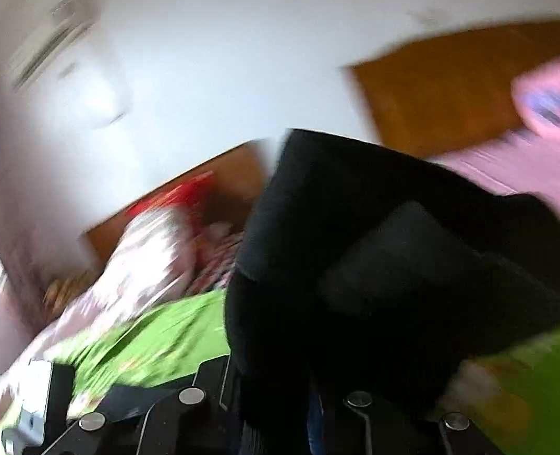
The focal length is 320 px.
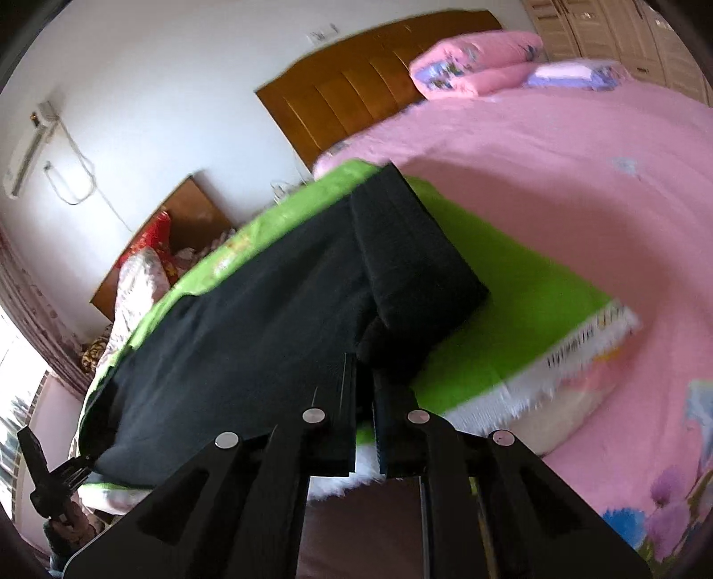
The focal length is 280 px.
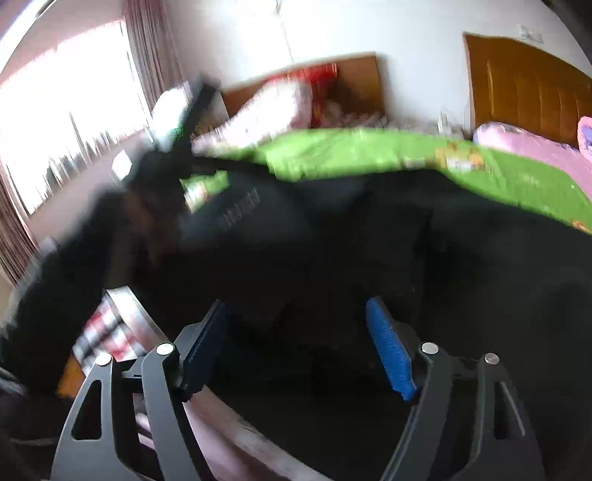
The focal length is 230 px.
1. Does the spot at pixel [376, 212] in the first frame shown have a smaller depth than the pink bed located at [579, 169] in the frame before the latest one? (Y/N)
Y.
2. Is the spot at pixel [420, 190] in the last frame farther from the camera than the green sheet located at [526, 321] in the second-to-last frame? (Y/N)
Y.
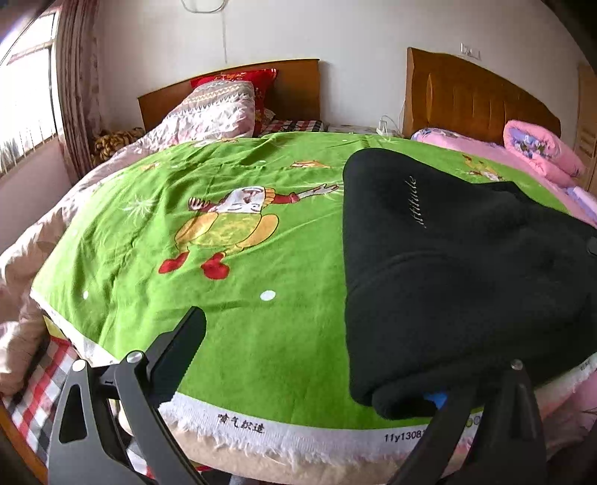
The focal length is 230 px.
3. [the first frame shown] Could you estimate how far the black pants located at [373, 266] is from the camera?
Roughly 0.09 metres.
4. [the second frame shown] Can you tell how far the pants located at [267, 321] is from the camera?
Roughly 0.22 metres.
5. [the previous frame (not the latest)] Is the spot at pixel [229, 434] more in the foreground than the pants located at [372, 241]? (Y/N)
Y.
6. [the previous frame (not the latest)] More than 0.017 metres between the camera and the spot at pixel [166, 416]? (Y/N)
Y.
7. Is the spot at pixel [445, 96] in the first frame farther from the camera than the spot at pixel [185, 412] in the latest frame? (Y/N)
Y.
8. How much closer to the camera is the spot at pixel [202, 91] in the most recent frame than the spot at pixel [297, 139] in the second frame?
0.25 metres.
